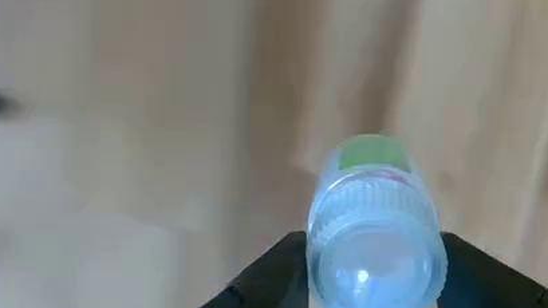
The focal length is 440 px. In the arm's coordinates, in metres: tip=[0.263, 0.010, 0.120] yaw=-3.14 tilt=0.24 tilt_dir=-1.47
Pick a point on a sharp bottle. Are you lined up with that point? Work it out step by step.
Sharp bottle: at (373, 239)
Where the gripper would land: (379, 254)
Gap right in the picture ≈ -0.002 m
Gap up in the picture ≈ 0.009 m
Picture right, in the arm's axes = (cos(yaw), sin(yaw)) = (cos(-3.14), sin(-3.14)) = (-1.000, -0.002)
Picture up, in the arm's axes = (-sin(yaw), cos(yaw)) = (0.002, -1.000)
Move = gap right × picture right + gap up × picture up = -0.002 × (-1.000, -0.002) + 0.009 × (0.002, -1.000) = (0.002, -0.009) m
Goal = tip + move = (0.263, 0.010) + (0.002, -0.009) = (0.265, 0.001) m
Distance to move = √(0.002² + (-0.009)²) = 0.009 m
Lined up (within 0.02 m)? 0.009 < 0.02, so yes
